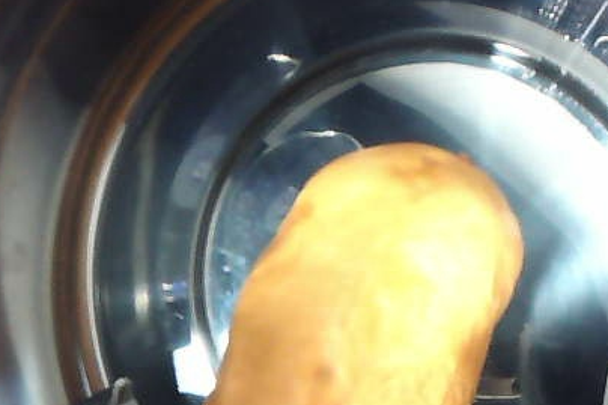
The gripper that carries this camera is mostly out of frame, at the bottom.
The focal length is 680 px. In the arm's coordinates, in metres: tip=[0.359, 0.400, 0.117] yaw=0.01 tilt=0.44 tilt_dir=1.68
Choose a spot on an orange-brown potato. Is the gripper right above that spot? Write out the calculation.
Orange-brown potato: at (367, 345)
Spot straight below the gripper: (377, 400)
Error right in the image ~ -0.002 m
Error up in the image ~ 0.011 m
Image right, in the arm's axes = (cos(yaw), sin(yaw)) = (cos(0.01), sin(0.01)) = (1.000, 0.010)
Image up, in the arm's axes = (-sin(yaw), cos(yaw)) = (-0.010, 1.000)
Move = error right * image right + error up * image up = -0.002 * (1.000, 0.010) + 0.011 * (-0.010, 1.000) = (-0.002, 0.011) m
Target = tip + move = (0.359, 0.400) + (-0.002, 0.011) = (0.357, 0.411) m
Length of the move = sqrt((-0.002)**2 + 0.011**2) = 0.011 m
Lined up (within 0.02 m)? 0.011 < 0.02, so yes
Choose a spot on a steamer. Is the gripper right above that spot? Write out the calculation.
Steamer: at (20, 211)
Spot straight below the gripper: (377, 400)
Error right in the image ~ -0.088 m
Error up in the image ~ 0.040 m
Image right, in the arm's axes = (cos(yaw), sin(yaw)) = (cos(0.01), sin(0.01)) = (1.000, 0.010)
Image up, in the arm's axes = (-sin(yaw), cos(yaw)) = (-0.010, 1.000)
Move = error right * image right + error up * image up = -0.088 * (1.000, 0.010) + 0.040 * (-0.010, 1.000) = (-0.088, 0.039) m
Target = tip + move = (0.359, 0.400) + (-0.088, 0.039) = (0.271, 0.439) m
Length of the move = sqrt((-0.088)**2 + 0.039**2) = 0.096 m
Lined up (within 0.02 m)? 0.096 >= 0.02, so no
